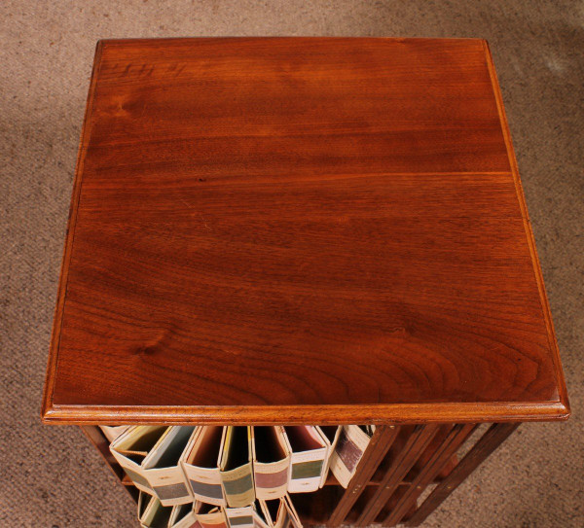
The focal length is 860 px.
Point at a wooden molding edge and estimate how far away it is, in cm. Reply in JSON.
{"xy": [310, 413], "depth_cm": 77.4}
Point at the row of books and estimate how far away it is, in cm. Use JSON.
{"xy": [237, 460], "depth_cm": 91.6}
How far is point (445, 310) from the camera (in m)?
0.820
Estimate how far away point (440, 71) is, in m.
0.975
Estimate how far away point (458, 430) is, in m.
0.837
